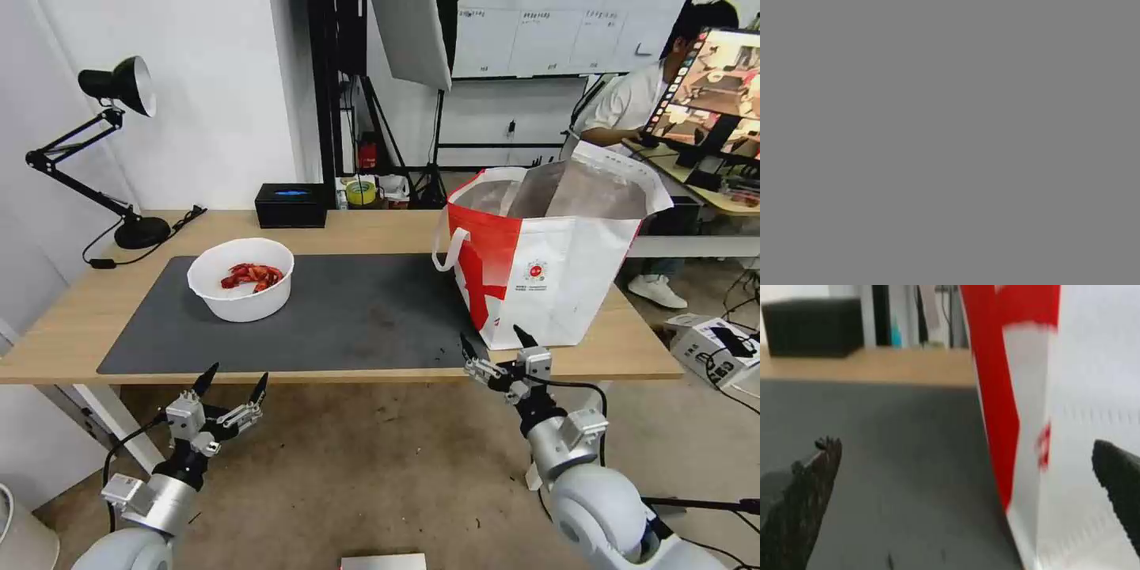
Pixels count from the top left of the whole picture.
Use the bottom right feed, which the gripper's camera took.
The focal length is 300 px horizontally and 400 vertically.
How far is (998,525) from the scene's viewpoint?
28.2cm

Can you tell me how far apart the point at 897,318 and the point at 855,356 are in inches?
20.69

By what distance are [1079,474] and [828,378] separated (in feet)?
1.774

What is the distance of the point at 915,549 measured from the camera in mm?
260

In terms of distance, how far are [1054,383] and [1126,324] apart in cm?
4.5

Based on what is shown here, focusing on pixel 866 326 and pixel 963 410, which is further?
pixel 866 326

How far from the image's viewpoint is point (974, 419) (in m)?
0.455

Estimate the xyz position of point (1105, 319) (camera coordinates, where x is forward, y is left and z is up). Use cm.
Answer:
(17.8, -8.9, 4.6)

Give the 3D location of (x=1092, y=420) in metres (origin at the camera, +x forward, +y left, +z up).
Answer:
(0.188, -0.087, 0.003)

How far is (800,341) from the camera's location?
2.419 ft

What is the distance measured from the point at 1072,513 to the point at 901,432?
27.0 centimetres

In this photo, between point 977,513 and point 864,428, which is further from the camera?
point 864,428

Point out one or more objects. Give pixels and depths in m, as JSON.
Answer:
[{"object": "dark grey mat", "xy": [880, 474], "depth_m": 0.348}]

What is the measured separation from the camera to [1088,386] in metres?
0.186

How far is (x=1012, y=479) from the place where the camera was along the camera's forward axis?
0.225 m

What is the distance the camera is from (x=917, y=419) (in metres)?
0.459

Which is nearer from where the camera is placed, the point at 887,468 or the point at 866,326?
the point at 887,468

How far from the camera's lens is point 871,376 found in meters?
0.626
